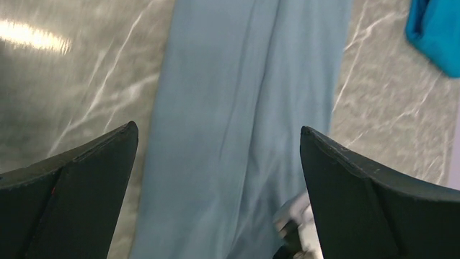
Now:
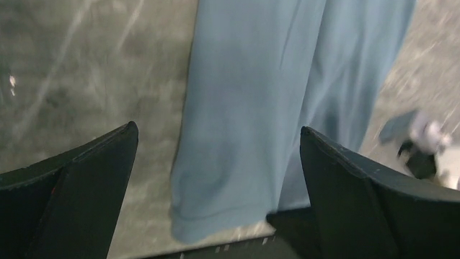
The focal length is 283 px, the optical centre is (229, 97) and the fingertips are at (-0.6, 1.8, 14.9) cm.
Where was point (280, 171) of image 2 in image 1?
out of view
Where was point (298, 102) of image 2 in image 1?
[238, 195]
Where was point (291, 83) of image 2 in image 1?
[231, 177]
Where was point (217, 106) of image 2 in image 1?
[167, 203]
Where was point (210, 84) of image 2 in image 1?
[161, 185]
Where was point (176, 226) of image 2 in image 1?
out of view
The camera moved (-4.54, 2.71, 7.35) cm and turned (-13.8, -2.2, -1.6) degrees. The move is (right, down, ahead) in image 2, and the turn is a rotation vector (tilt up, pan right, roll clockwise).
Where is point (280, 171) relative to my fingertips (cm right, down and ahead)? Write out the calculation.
Same point in image 1: out of view, so can't triangulate
Estimated depth ≈ 31.2 cm
Right of the camera = (x - centre x) × depth / focal length = (280 - 229) × 31.2 / 283 = 5.6 cm
Down from the camera = (y - centre y) × depth / focal length = (171 - 97) × 31.2 / 283 = 8.2 cm
Offset = (right, down, depth) - fingertips = (5.6, 8.2, 31.2) - (-0.6, 1.8, 14.9) = (6.2, 6.4, 16.3) cm
Between the fingers? no
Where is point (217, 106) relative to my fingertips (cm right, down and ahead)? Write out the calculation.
Same point in image 1: (167, 203)
Lens distortion: small
With the camera's turn undone = (167, 203) rotated by (13.8, 2.2, 1.6) degrees = (180, 128)
Disparity in x = 180 - 217 = -37 px
Pixels from centre = 180 - 229 = -49 px
Depth = (focal length × move right - pixels from centre × move ahead) / disparity = (283 × (-4.54) - (-49) × 7.35) / (-37) = (-1284.82 - (-360.15)) / (-37) = -924.67 / (-37) = 25.0 cm
Right of the camera = (x - centre x) × depth / focal length = (217 - 229) × 25.0 / 283 = -1.1 cm
Down from the camera = (y - centre y) × depth / focal length = (106 - 97) × 25.0 / 283 = 0.8 cm
Offset = (right, down, depth) - fingertips = (-1.1, 0.8, 25.0) - (-0.6, 1.8, 14.9) = (-0.5, -1.0, 10.1) cm
Between the fingers? no
